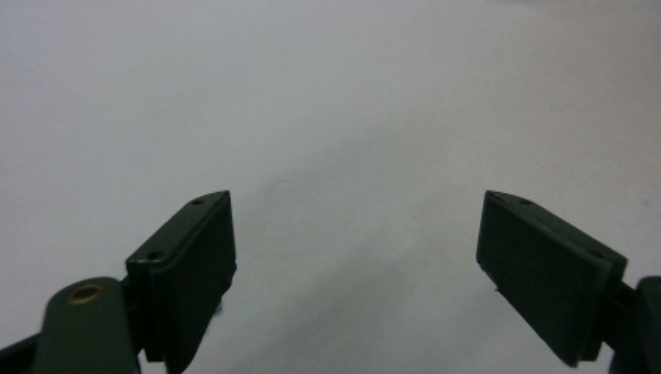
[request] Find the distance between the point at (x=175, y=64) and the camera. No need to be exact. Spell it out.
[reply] Two hundred seventeen millimetres.
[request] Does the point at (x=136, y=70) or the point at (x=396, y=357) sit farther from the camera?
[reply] The point at (x=136, y=70).
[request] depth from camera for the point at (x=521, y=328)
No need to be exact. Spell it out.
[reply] One hundred twenty-one millimetres.
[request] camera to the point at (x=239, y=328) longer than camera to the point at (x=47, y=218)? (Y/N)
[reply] N.
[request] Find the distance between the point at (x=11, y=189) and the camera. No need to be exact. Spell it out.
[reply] One hundred seventy-nine millimetres.
